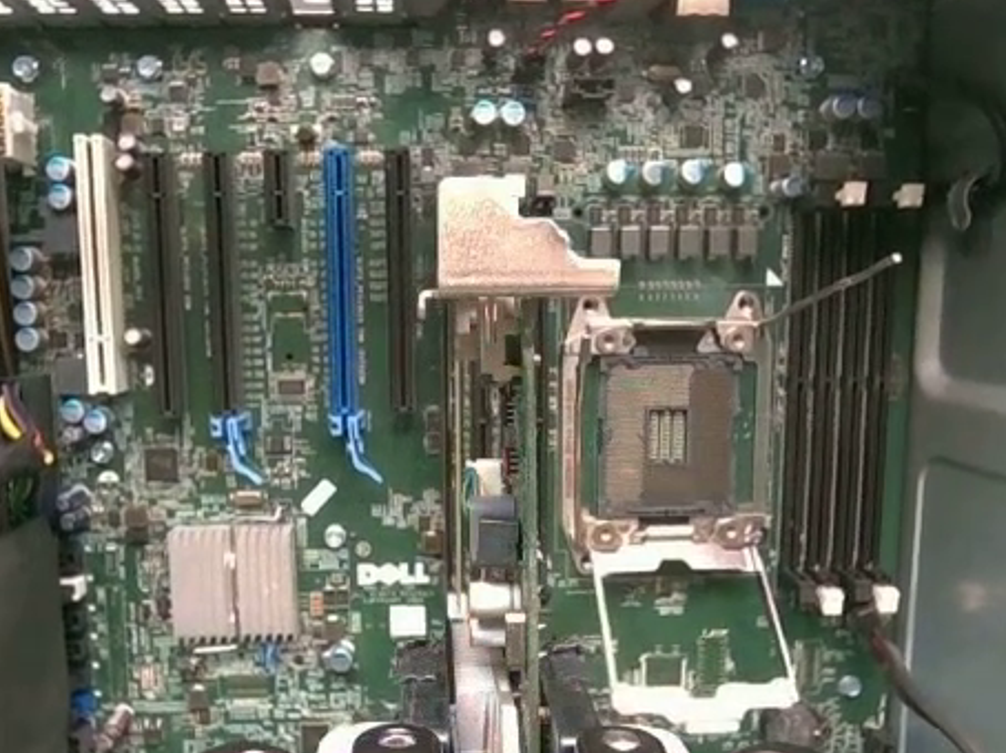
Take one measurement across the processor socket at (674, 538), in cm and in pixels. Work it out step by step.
Real span ≈ 13.9 cm
Edge pixels: (658, 318), (689, 731)
Apparent span = √((689 − 658)² + (731 − 318)²) = 414 px
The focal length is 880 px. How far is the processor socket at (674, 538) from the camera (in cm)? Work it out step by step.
Depth = focal length × real span / apparent span = 880 × 13.9 / 414 = 29.5 cm
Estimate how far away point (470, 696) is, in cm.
13.8
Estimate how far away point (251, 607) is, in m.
0.311
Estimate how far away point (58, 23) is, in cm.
28.7
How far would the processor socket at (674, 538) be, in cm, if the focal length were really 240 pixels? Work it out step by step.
Depth = focal length × real span / apparent span = 240 × 13.9 / 414 = 8.1 cm
